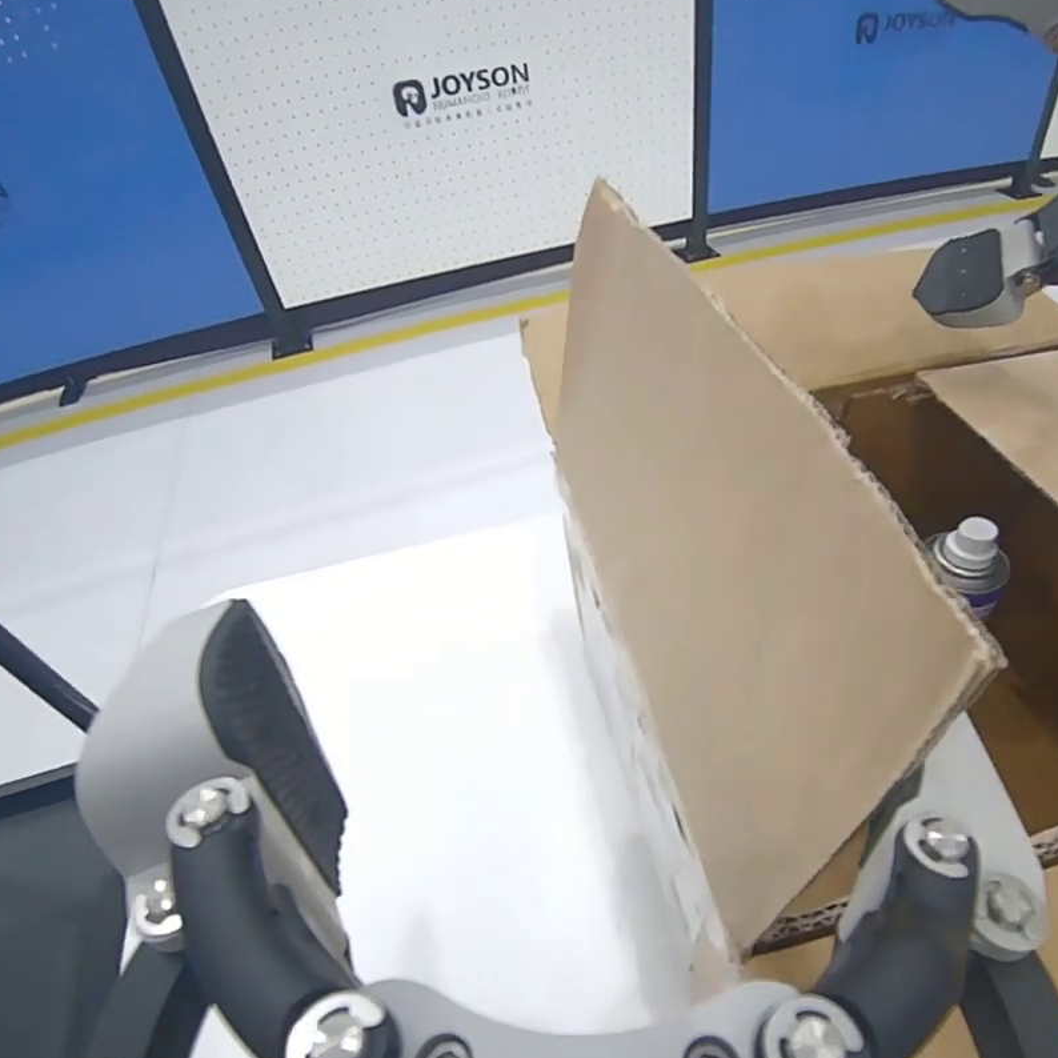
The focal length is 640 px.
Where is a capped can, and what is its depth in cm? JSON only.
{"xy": [970, 562], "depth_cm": 30.2}
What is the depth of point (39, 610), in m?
1.367
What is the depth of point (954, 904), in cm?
7.5
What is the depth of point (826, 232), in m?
2.310
